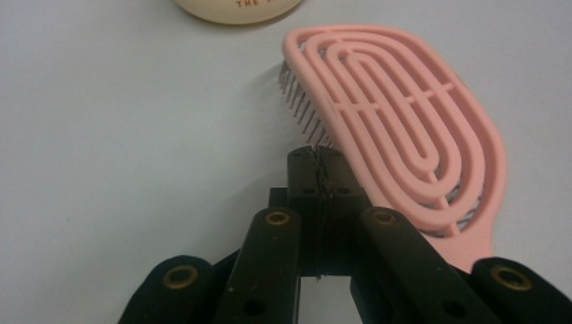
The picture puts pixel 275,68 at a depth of 6.6 inches.
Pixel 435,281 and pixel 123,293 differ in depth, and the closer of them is pixel 435,281.
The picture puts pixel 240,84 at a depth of 6.4 inches.
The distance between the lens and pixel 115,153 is 5.7 inches.
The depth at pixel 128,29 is 7.2 inches.
